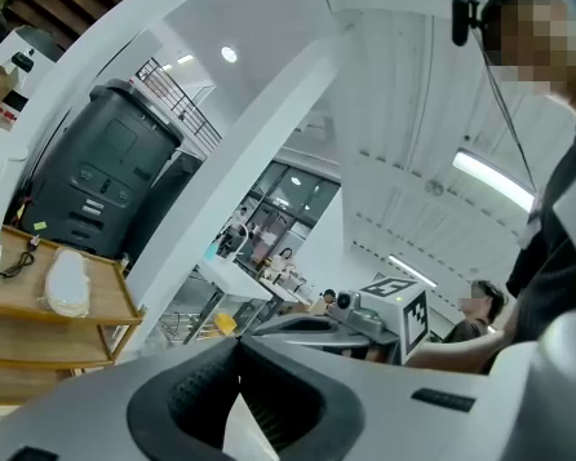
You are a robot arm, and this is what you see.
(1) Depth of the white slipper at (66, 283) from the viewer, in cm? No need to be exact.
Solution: 26cm.
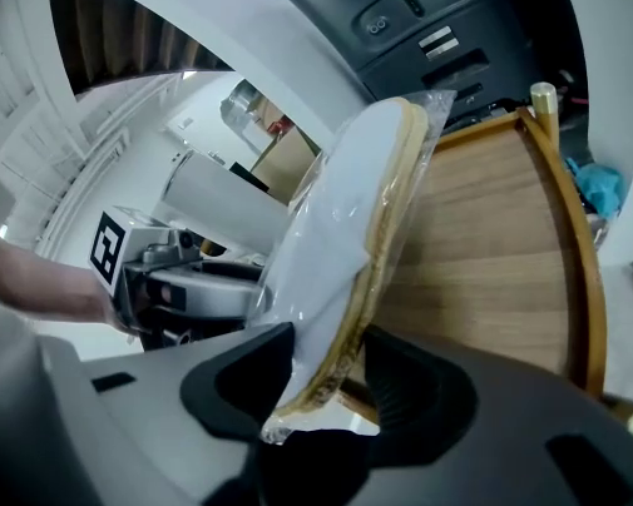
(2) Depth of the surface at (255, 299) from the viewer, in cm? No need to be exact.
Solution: 14cm.
